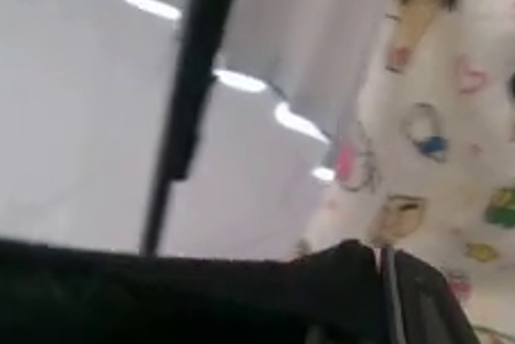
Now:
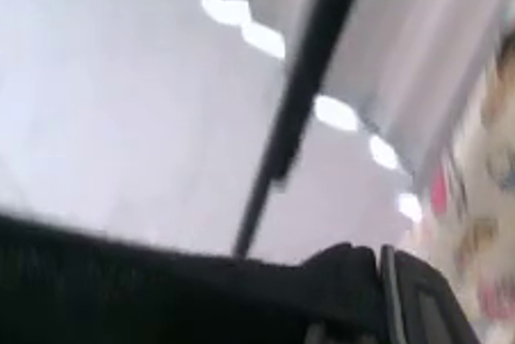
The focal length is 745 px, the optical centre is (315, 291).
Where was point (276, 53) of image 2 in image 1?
[166, 15]
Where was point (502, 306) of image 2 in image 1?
hidden
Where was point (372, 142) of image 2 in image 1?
[279, 110]
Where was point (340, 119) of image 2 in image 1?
[245, 88]
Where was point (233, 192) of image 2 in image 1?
[136, 179]
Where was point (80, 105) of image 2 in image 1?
out of view
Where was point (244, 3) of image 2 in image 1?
out of view
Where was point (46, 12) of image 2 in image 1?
out of view
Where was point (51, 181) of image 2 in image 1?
out of view
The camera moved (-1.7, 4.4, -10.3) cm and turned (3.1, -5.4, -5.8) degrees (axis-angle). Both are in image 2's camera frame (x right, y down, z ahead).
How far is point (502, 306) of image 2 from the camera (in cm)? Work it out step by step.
Match in image 1: hidden, so can't triangulate
Estimated depth ≈ 65.8 cm
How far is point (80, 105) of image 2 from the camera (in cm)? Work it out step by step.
Match in image 1: out of view, so can't triangulate
Estimated depth ≈ 163.3 cm
